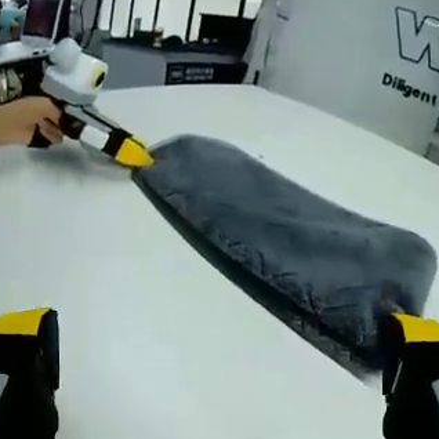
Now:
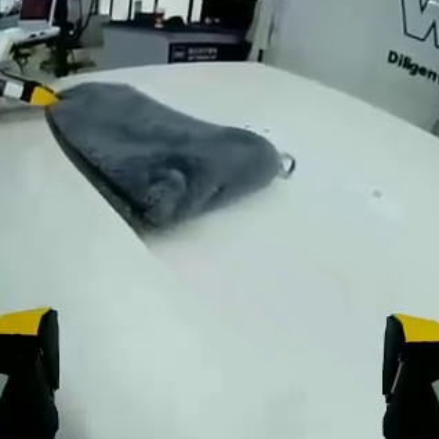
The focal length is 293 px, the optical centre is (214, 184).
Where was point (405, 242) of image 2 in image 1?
hidden
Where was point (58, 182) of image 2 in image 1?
[59, 201]
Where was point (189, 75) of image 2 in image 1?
[190, 98]
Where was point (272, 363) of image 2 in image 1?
[258, 374]
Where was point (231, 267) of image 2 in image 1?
[221, 286]
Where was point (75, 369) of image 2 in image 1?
[76, 375]
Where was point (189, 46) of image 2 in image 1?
[187, 66]
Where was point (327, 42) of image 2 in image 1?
[323, 64]
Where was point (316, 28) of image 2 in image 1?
[312, 50]
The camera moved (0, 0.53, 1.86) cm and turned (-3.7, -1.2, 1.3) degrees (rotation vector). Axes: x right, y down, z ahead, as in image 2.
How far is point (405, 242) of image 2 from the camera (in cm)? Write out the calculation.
Match in image 1: hidden, so can't triangulate
Estimated depth ≈ 27.9 cm
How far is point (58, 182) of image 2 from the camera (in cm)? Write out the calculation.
Match in image 1: (59, 201)
Lens distortion: too large to triangulate
Estimated depth ≈ 28.8 cm
